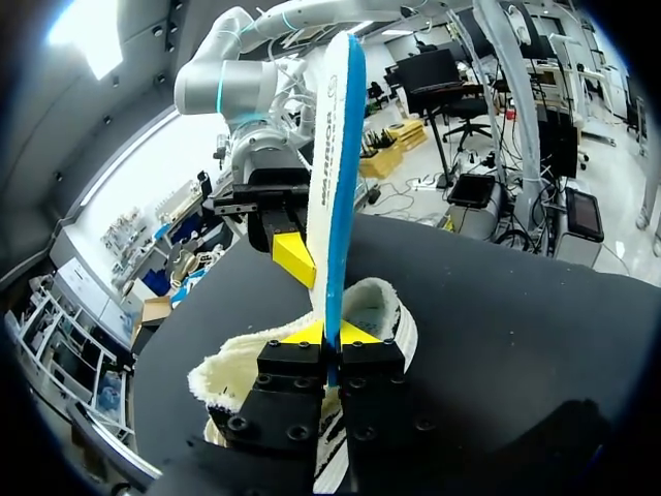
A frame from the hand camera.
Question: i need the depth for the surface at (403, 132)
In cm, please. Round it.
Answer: 225 centimetres or so.

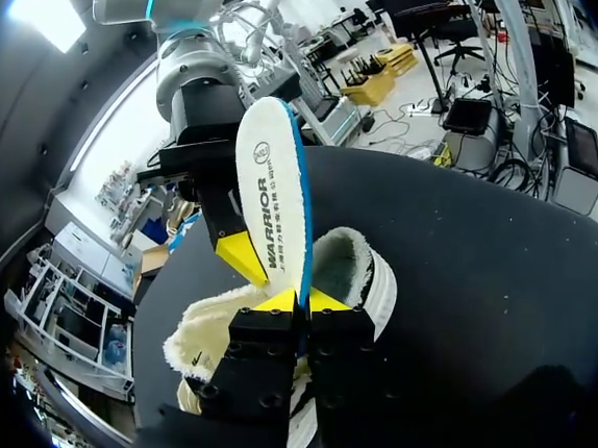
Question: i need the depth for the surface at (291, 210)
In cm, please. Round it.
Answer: 10 centimetres or so.

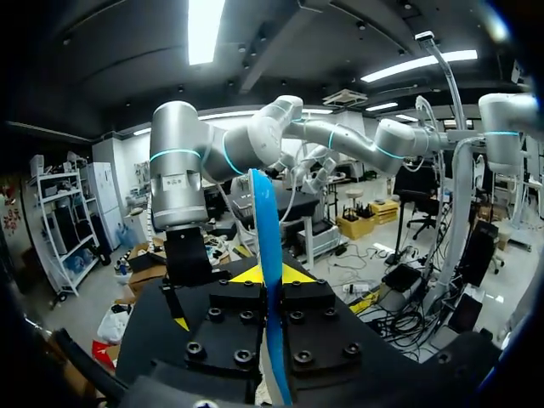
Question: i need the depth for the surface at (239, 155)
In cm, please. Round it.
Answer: 37 centimetres or so.

